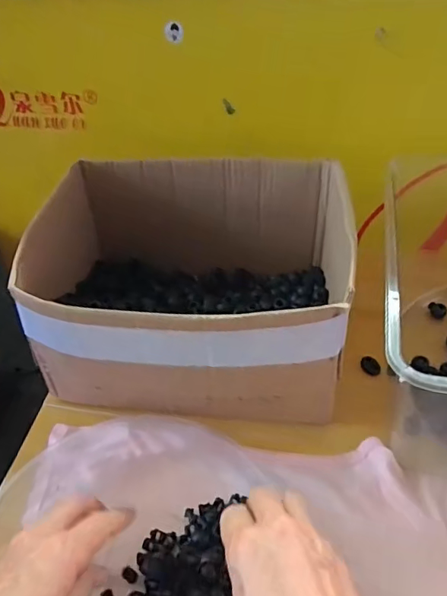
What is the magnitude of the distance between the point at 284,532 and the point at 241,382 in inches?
5.76

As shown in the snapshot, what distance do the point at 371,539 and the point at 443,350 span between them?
20.6 centimetres

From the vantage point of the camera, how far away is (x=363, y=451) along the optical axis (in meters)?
0.403

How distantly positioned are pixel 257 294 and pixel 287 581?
327 millimetres

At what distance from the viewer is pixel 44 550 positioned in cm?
25.8

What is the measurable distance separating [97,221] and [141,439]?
26.9 centimetres

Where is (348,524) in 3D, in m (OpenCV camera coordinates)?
(0.096, 0.175, 0.376)

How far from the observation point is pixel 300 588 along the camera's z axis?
0.745ft

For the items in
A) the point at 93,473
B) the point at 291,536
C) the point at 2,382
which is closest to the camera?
the point at 291,536

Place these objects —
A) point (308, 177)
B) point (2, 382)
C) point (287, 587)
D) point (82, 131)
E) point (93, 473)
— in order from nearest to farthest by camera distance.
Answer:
point (287, 587)
point (93, 473)
point (308, 177)
point (82, 131)
point (2, 382)

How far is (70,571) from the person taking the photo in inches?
10.14

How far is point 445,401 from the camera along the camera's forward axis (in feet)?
1.386

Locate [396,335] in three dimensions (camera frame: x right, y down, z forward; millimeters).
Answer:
(112, 25, 322)

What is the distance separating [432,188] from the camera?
572 mm

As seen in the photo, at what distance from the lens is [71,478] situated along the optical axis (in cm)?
41.6

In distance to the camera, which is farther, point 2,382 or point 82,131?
point 2,382

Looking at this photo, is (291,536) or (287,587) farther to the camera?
(291,536)

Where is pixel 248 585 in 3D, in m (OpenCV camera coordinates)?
(0.012, 0.142, 0.237)

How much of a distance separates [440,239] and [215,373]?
373 mm

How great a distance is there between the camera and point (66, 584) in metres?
0.253

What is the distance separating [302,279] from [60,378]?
0.278m

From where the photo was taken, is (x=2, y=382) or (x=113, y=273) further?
(x=2, y=382)

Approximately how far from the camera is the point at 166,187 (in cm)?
53.5
